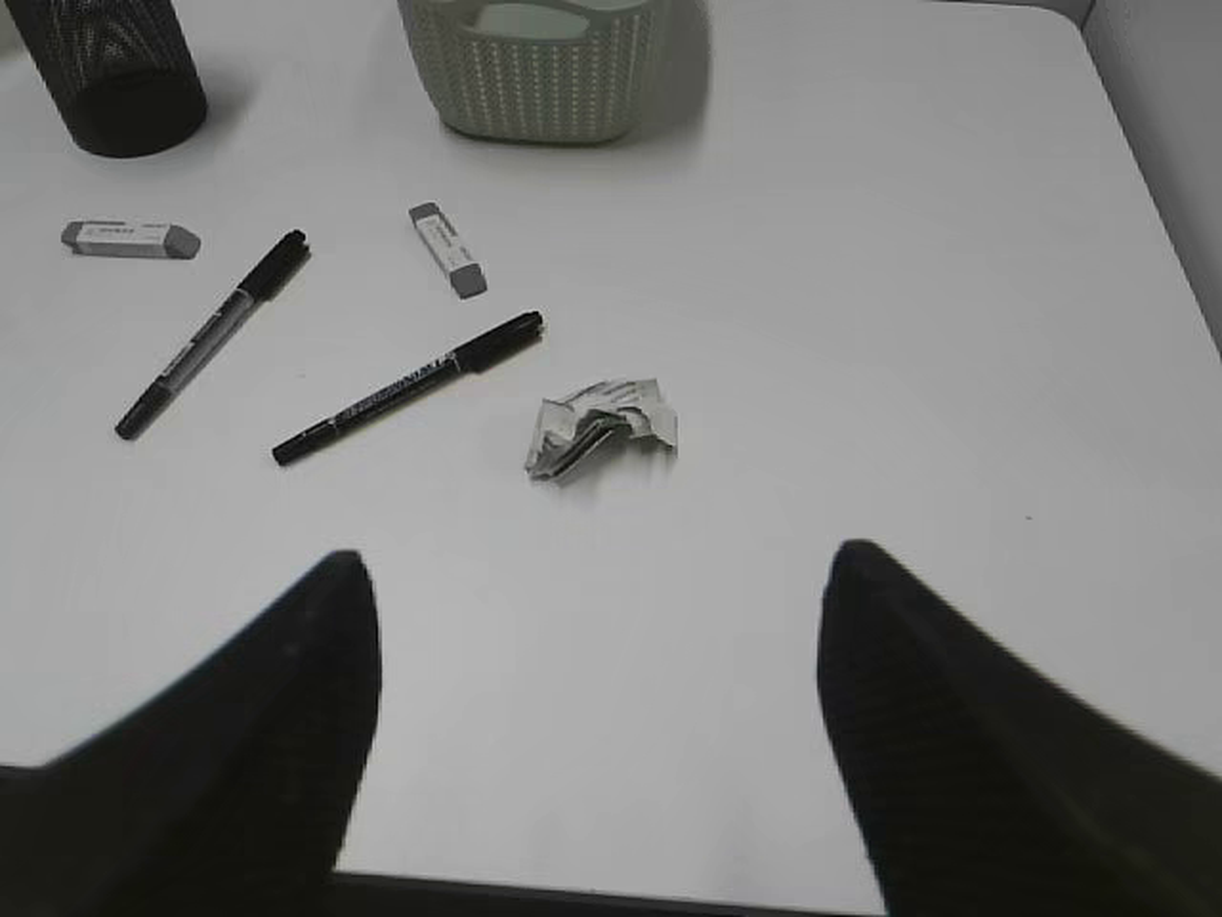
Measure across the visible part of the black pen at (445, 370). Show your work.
Physical size ≈ 13.7 cm
Endpoints: (273, 457), (542, 323)
Size in the image = sqrt((542 - 273)^2 + (457 - 323)^2) = 301 px
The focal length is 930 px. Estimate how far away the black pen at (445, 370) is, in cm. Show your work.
Distance = focal length * physical size / size in the image = 930 * 13.7 / 301 = 42.3 cm
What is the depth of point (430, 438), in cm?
41.9
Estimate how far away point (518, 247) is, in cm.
49.8
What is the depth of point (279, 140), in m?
0.547
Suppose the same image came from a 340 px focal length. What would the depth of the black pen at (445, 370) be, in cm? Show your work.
Distance = focal length * physical size / size in the image = 340 * 13.7 / 301 = 15.5 cm
